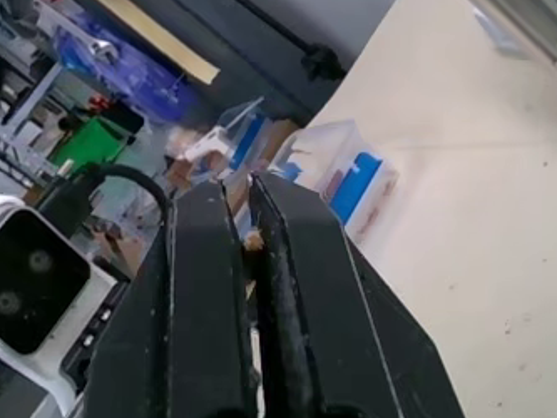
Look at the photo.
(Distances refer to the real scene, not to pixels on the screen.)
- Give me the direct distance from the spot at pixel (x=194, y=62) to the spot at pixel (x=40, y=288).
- 106.9 centimetres
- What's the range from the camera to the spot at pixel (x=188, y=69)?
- 126.0 centimetres
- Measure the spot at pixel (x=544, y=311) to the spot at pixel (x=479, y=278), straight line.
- 6.0 centimetres
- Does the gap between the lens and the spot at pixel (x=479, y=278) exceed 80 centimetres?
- no
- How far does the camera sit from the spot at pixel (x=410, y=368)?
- 6.7 centimetres
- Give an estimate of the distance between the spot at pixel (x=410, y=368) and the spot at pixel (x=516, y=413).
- 31.9 centimetres
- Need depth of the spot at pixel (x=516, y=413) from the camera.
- 35.5 centimetres
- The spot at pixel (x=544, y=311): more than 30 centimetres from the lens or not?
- yes
